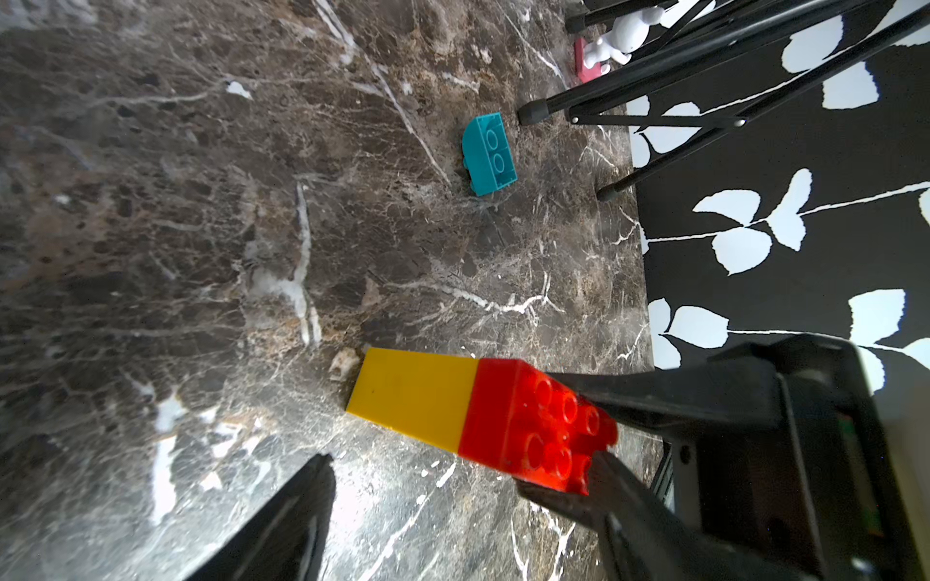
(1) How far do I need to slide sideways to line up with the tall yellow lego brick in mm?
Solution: 19 millimetres left
